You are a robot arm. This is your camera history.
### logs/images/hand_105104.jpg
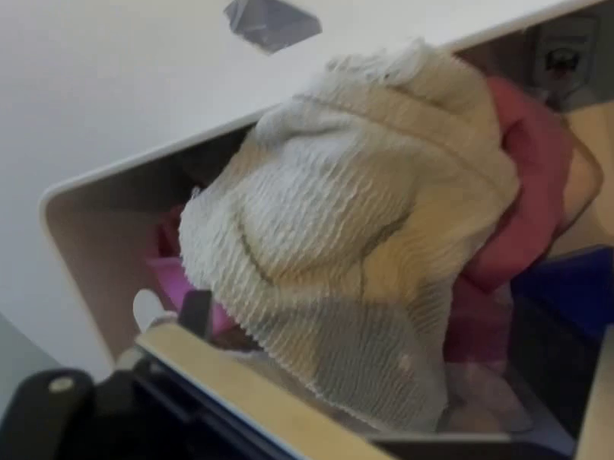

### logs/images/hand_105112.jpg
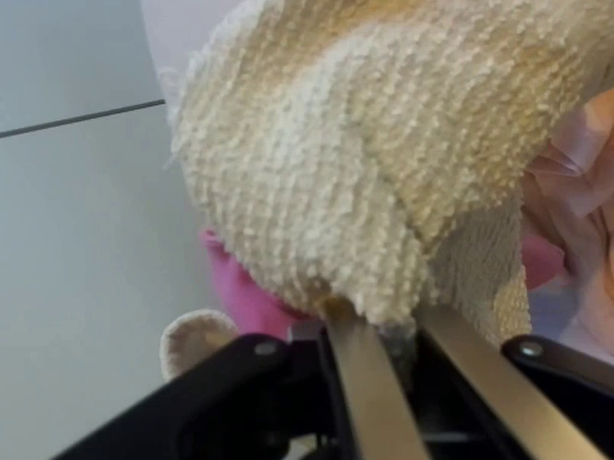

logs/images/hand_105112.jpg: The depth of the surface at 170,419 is 9.1 centimeters.
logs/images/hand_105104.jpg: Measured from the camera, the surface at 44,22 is 45.0 centimeters away.
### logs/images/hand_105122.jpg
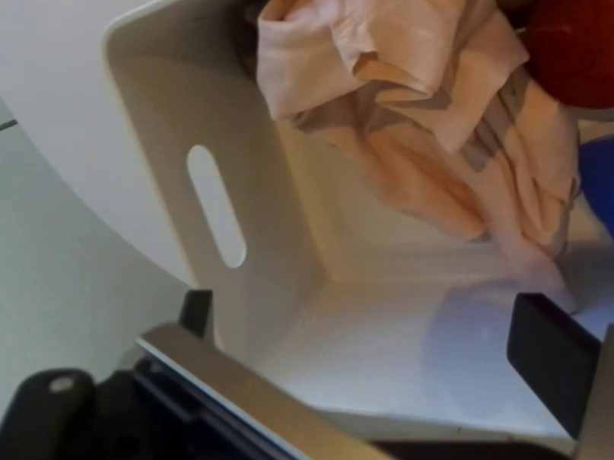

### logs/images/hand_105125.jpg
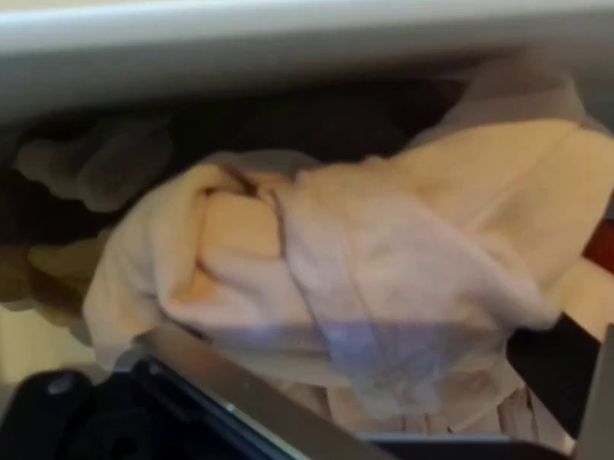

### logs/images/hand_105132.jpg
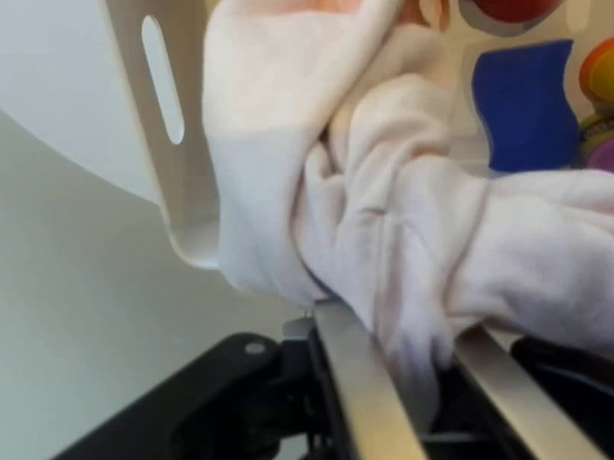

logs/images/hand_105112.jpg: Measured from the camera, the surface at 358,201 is 12.7 centimeters away.
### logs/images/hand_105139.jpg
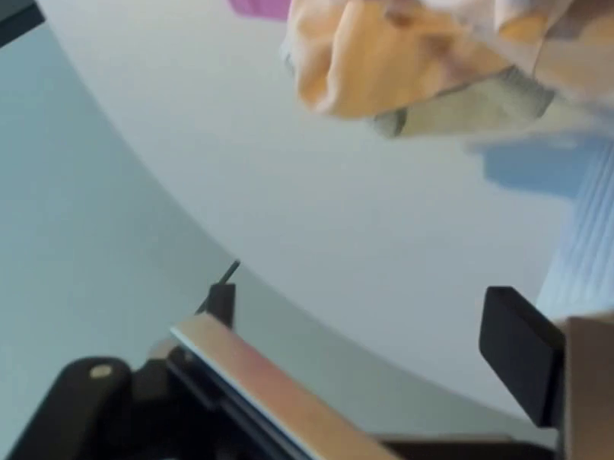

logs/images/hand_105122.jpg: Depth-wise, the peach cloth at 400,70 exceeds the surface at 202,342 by 16.6 centimeters.
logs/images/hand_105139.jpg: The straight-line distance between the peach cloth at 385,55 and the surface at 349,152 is 19.6 centimeters.
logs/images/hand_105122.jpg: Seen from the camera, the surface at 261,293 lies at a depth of 45.8 centimeters.
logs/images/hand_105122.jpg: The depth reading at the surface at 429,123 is 31.0 centimeters.
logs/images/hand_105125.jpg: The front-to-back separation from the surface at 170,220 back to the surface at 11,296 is 8.4 centimeters.
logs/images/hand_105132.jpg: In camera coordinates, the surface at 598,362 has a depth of 12.2 centimeters.
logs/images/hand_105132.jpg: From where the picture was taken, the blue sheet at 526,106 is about 47.8 centimeters away.
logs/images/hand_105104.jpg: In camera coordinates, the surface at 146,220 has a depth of 41.7 centimeters.
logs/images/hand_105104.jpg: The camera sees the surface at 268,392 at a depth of 9.4 centimeters.
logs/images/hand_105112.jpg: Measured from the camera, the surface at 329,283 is 13.0 centimeters away.
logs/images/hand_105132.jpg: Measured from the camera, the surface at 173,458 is 8.4 centimeters away.
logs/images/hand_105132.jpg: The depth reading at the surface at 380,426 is 8.8 centimeters.
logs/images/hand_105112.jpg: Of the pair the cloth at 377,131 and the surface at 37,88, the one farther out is the surface at 37,88.
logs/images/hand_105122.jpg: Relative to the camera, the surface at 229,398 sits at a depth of 9.2 centimeters.
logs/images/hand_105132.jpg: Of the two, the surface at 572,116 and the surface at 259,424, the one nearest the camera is the surface at 259,424.
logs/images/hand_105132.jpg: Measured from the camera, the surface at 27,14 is 51.1 centimeters away.
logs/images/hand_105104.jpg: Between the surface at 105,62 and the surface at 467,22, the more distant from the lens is the surface at 105,62.
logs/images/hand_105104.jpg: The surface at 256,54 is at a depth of 40.9 centimeters.
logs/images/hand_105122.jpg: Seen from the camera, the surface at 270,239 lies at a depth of 47.2 centimeters.
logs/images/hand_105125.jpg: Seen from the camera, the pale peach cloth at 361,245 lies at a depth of 12.0 centimeters.
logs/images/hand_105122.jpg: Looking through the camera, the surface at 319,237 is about 52.3 centimeters away.
